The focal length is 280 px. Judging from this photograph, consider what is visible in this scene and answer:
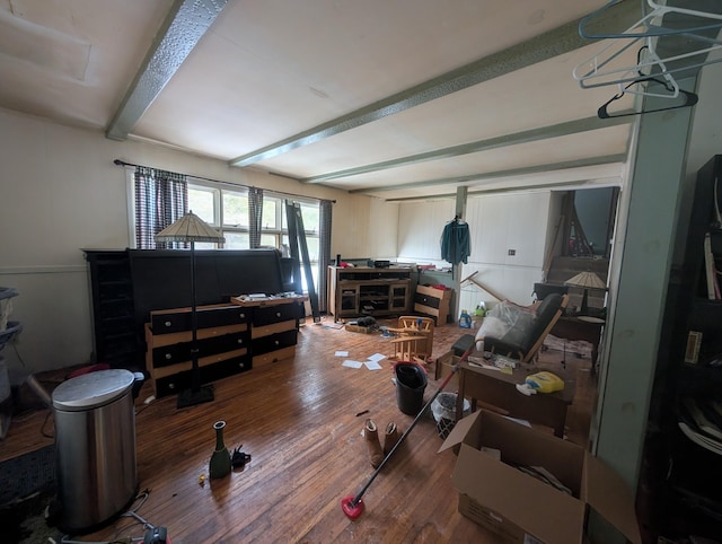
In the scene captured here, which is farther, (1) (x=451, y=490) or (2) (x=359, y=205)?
(2) (x=359, y=205)

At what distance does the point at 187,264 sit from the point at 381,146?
8.34 feet

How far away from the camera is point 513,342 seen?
252cm

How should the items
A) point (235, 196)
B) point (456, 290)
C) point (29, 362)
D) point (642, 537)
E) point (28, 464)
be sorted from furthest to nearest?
1. point (456, 290)
2. point (235, 196)
3. point (29, 362)
4. point (28, 464)
5. point (642, 537)

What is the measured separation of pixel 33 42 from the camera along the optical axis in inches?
62.0

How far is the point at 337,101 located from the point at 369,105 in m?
0.25

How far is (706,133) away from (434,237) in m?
4.86

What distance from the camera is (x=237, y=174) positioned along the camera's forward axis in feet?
13.1

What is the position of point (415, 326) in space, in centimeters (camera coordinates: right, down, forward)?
(66, 66, 339)

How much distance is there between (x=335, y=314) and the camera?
4.89 meters

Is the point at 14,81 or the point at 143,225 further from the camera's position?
the point at 143,225

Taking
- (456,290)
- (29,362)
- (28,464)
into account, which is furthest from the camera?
(456,290)

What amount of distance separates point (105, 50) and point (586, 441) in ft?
13.5

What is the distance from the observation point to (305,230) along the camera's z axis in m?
4.95

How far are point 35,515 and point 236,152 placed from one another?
3396 mm

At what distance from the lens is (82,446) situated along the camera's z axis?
133cm

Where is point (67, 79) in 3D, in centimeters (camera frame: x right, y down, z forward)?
(-205, -134, 194)

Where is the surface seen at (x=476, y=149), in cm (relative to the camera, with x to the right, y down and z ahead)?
(123, -131, 298)

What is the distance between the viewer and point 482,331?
9.21 feet

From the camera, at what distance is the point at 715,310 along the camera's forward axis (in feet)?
4.05

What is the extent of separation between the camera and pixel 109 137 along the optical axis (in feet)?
9.46

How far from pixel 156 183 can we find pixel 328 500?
3.56m

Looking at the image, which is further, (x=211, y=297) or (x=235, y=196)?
(x=235, y=196)
